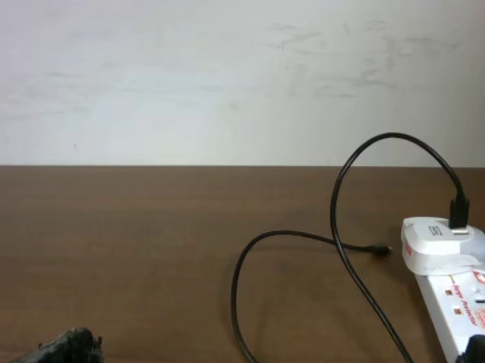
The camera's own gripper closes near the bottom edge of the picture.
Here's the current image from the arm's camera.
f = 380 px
How much do the fingers need to go left or right to get in line with the adapter at x=445, y=239?
=> 14.1 cm right
The adapter at x=445, y=239: how far in front of the fingers, along the direction the hand points?
=> 22.3 cm
